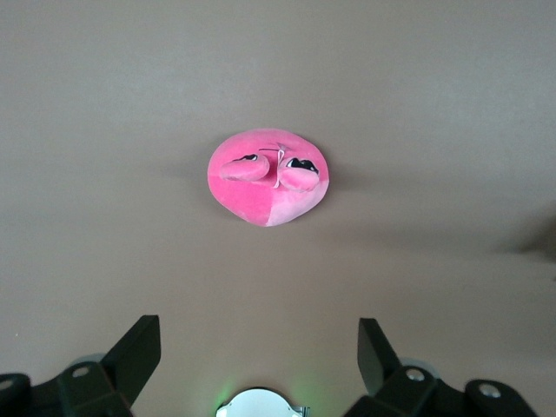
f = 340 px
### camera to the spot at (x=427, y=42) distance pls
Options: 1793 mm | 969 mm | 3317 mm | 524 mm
524 mm

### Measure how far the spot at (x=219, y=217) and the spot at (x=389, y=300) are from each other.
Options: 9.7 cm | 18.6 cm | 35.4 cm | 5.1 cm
35.4 cm

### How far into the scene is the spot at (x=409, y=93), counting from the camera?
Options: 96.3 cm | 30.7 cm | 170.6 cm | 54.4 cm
54.4 cm

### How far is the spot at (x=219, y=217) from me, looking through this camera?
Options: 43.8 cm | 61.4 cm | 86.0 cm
61.4 cm

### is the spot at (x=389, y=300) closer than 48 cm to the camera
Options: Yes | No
No

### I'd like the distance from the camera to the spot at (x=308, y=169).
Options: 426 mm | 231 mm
426 mm

